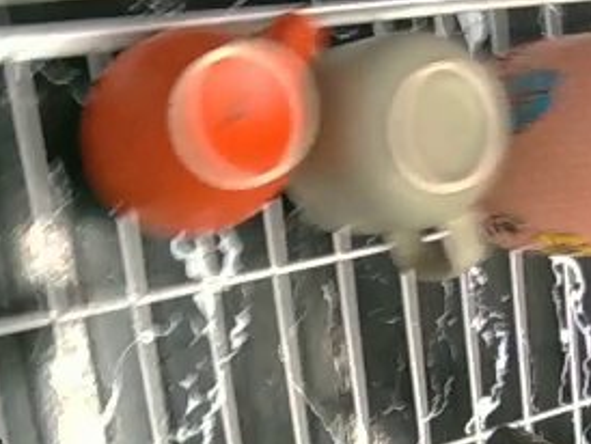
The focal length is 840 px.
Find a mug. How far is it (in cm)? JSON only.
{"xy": [406, 154], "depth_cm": 24.9}
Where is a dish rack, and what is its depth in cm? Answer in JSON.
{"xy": [147, 371], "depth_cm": 33.0}
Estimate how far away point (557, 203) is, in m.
0.282
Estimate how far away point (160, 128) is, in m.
0.223
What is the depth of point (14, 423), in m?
0.311
